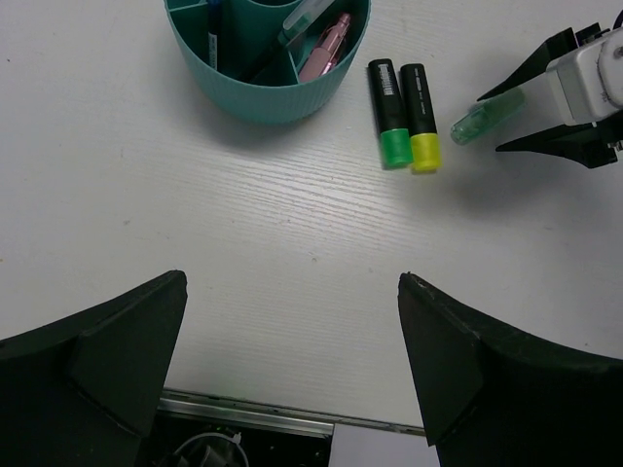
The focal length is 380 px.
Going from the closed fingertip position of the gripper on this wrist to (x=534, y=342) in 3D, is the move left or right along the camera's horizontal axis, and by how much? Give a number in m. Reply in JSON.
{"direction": "right", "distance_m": 0.054}

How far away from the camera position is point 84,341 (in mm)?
84

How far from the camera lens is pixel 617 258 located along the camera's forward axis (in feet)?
1.265

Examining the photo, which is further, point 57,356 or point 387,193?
point 387,193

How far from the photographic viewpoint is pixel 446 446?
99 mm

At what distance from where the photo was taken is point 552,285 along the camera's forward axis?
375 millimetres

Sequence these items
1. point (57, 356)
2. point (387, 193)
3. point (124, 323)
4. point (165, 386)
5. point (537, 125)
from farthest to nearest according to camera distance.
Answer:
point (537, 125)
point (387, 193)
point (165, 386)
point (124, 323)
point (57, 356)

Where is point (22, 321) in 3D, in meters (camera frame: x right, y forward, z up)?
(-0.239, 0.322, -0.072)

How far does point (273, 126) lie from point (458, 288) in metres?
0.234

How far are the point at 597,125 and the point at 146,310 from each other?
313mm

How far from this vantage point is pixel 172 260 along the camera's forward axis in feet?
1.112

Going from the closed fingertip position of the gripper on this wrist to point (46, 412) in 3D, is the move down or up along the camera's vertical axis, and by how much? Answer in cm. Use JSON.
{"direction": "down", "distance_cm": 1.6}

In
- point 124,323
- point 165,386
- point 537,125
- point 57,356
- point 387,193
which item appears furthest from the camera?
point 537,125

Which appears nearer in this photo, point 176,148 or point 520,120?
point 176,148

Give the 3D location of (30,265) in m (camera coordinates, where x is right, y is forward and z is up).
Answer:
(-0.236, 0.326, -0.024)

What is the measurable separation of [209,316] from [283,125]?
7.41 inches

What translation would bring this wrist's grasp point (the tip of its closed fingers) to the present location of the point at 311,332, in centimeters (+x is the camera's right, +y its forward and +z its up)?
(1.3, 19.7, -6.9)

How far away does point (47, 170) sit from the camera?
335 mm

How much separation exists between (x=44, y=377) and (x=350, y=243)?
0.989 feet

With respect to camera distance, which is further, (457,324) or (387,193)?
(387,193)

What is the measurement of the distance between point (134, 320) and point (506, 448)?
0.311ft

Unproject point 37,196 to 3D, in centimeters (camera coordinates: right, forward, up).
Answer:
(-23.4, 33.2, 3.6)

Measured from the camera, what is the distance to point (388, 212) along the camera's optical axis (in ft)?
1.194

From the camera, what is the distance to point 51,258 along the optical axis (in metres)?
0.328

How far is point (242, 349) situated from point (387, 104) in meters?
0.262

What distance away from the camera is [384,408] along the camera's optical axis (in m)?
0.347

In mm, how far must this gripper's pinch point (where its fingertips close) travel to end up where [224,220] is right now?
211
